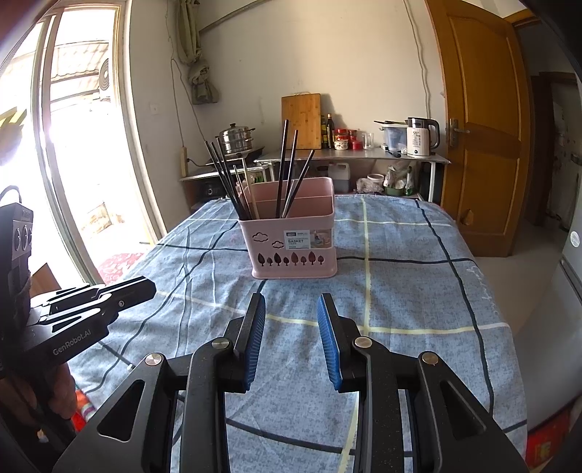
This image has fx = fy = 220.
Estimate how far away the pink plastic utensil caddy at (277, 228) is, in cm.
33.6
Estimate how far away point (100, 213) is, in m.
2.934
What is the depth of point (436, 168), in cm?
115.9
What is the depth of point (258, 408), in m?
0.190
